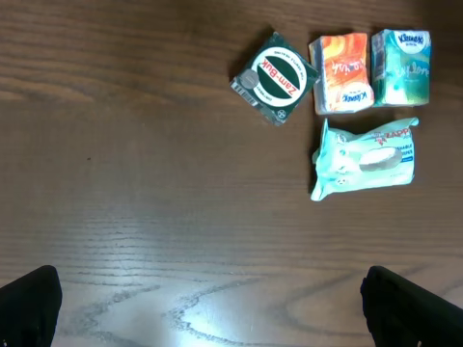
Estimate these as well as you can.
sideways offset the dark green Zam-Buk packet near (x=278, y=77) vs gripper
Measure in centimetres. Digits only. Positive means right. +6.6
Along the direction of approach, how far does the dark green Zam-Buk packet near (x=278, y=77) lie ahead of the tips (centimetres)? Digits only. 23.7
The orange pack near (x=338, y=52) is the target. How far do I shift sideways and vertically to align (centimetres)? Digits only. Use signs: + is right and down. [+12.4, -4.5]
which way in the cam pic up or down so the jaws face the dark green Zam-Buk packet near (x=278, y=77) up
Along the line the hand is pointing, how far ahead of the fingertips does the orange pack near (x=338, y=52) lie (centimetres)? Digits only. 25.0
